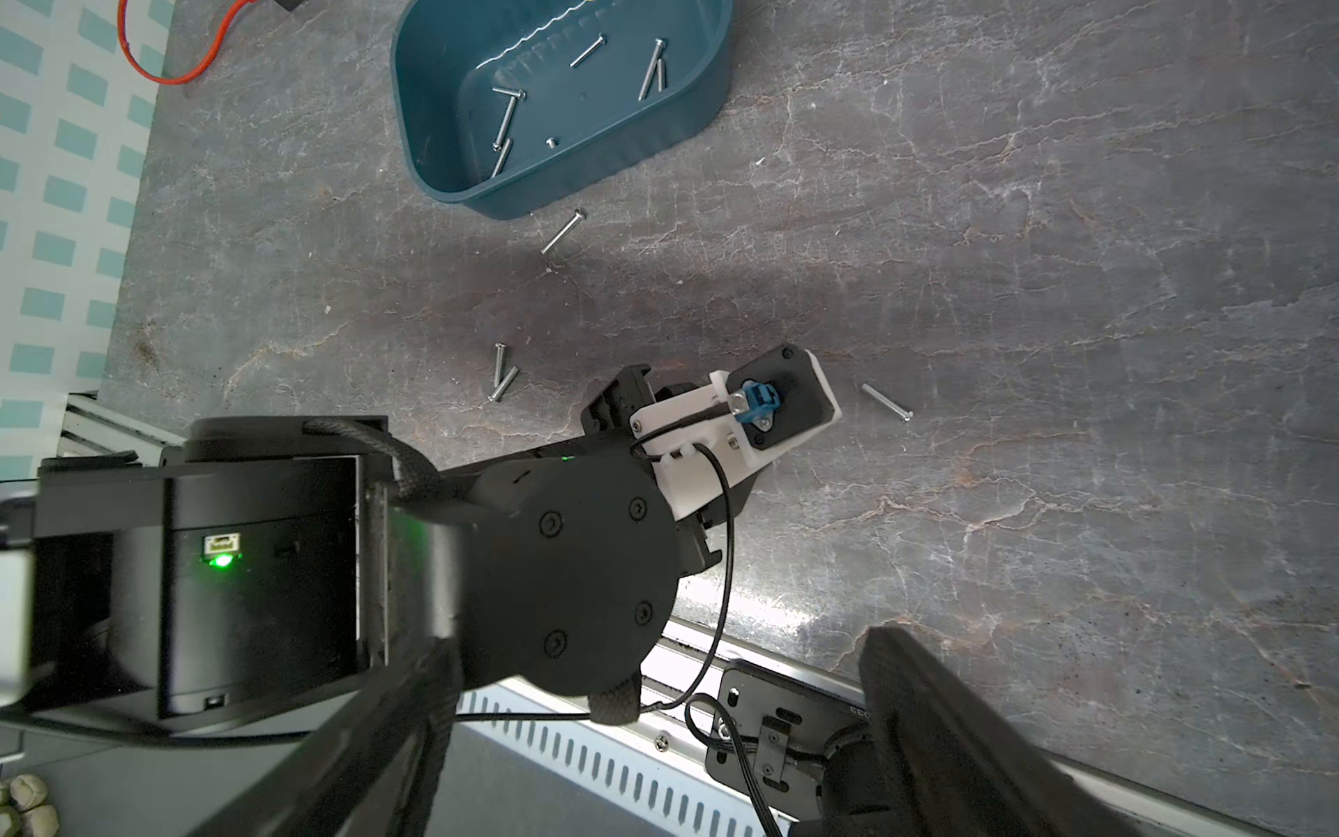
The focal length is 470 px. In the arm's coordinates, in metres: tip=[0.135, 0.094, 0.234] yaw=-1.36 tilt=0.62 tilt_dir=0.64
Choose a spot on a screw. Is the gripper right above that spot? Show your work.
Screw: pixel (867, 388)
Where the gripper would land: (759, 522)
Gap right in the image ≈ 0.068 m
Gap up in the image ≈ 0.082 m
Image right, in the arm's axes = (cos(yaw), sin(yaw)) = (cos(-1.36), sin(-1.36)) = (0.209, -0.978)
Image up, in the arm's axes = (-sin(yaw), cos(yaw)) = (0.978, 0.209)
Move = gap right × image right + gap up × image up = 0.068 × (0.209, -0.978) + 0.082 × (0.978, 0.209) = (0.094, -0.049) m
Goal = tip + move = (0.135, 0.094) + (0.094, -0.049) = (0.229, 0.045) m
Distance to move = √(0.094² + (-0.049)²) = 0.106 m
Lined up (within 0.02 m)? 0.106 ≥ 0.02, so no
